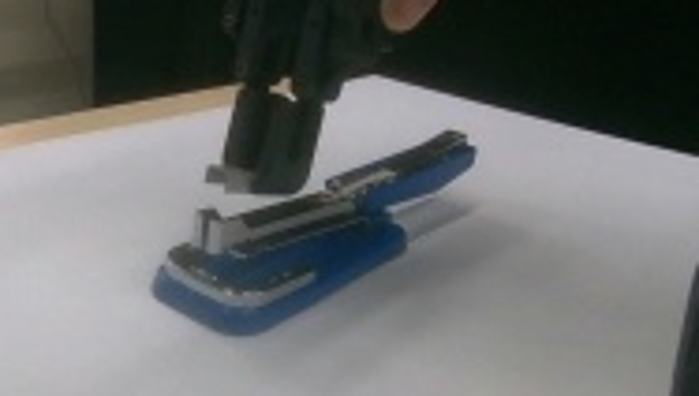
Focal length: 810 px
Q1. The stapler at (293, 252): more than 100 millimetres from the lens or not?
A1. Yes.

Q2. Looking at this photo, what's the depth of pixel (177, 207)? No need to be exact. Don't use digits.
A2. Four hundred twenty-three millimetres.

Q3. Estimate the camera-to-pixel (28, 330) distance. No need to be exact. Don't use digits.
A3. Two hundred ninety-four millimetres.

